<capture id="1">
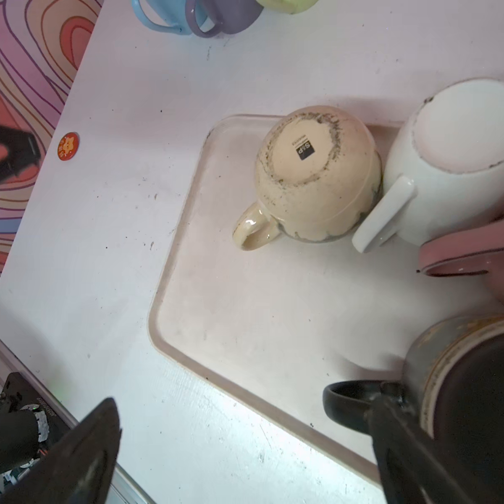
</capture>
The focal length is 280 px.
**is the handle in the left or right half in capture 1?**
right

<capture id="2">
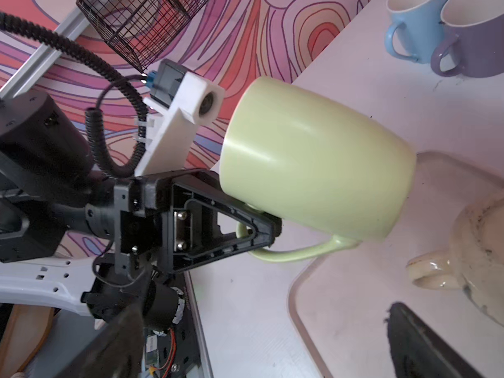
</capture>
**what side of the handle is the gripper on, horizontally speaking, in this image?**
left

